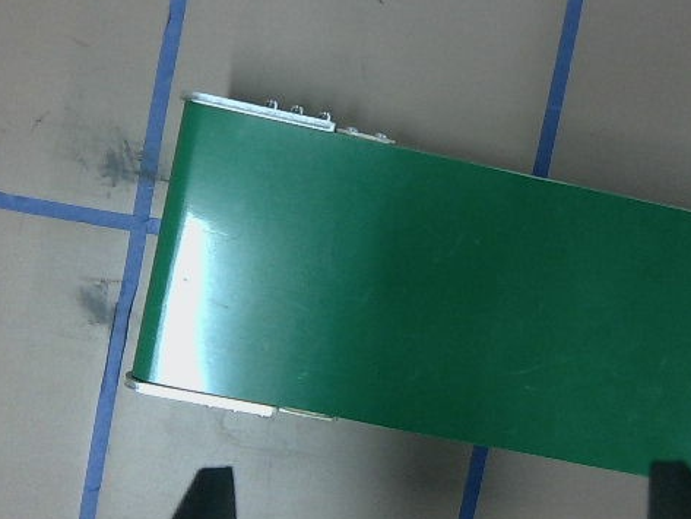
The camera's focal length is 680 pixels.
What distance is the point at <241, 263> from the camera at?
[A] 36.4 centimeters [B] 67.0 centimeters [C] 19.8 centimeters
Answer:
A
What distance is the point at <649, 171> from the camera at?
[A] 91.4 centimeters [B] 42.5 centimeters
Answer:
B
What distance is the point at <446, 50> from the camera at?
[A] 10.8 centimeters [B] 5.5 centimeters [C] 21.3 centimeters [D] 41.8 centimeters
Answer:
D
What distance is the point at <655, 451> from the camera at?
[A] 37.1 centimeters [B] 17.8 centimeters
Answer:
A
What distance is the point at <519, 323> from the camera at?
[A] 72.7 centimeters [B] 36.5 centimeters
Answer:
B
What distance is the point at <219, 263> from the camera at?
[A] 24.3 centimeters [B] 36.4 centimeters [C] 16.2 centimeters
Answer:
B
